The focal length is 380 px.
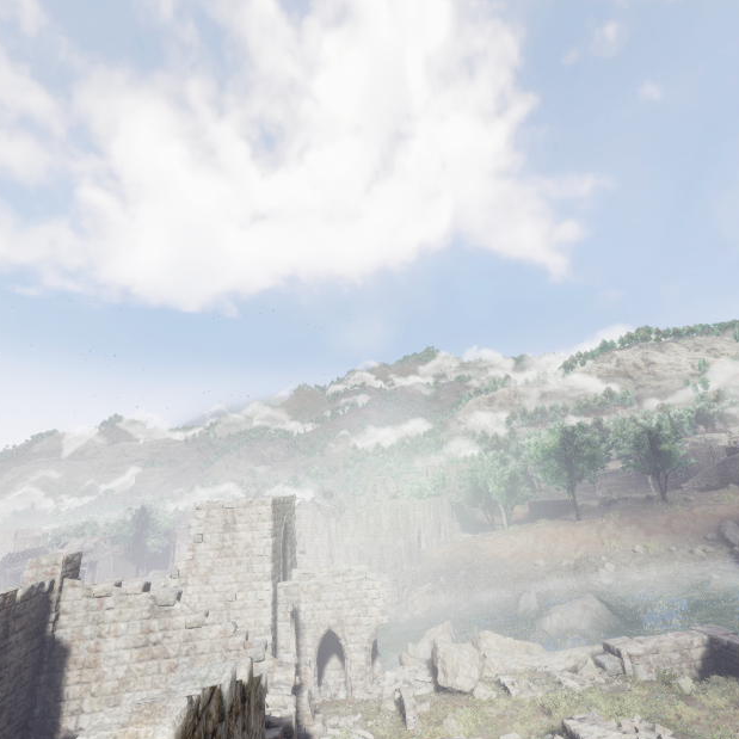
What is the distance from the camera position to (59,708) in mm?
14116

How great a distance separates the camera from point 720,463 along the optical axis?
50.6 m

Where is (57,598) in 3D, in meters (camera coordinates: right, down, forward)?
(-12.23, 9.10, 15.07)

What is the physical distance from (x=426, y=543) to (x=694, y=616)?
27.7m

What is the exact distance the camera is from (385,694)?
18326mm

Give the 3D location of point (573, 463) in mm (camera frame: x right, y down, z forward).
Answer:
(25480, 12025, 47168)

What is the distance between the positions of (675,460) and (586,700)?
139 feet

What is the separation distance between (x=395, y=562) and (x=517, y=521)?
28.8m

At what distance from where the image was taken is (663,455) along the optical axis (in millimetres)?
47262

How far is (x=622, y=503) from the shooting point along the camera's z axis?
5338cm

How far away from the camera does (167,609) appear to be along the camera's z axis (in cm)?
1547

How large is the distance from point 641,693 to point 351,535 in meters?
37.2

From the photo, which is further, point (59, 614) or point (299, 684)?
point (299, 684)

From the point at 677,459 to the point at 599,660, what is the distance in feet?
142

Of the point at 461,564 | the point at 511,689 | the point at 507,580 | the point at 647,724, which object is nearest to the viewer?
the point at 647,724

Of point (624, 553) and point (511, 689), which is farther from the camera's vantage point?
point (624, 553)

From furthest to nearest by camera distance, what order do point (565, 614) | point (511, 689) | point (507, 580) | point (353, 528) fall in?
point (353, 528) > point (507, 580) > point (565, 614) > point (511, 689)

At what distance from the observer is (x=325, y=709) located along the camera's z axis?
17826mm

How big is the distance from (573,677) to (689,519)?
36723mm

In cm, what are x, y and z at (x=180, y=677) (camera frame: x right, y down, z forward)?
(-251, 413, 507)

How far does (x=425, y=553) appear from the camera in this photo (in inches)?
1944

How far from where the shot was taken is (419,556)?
47.7 meters
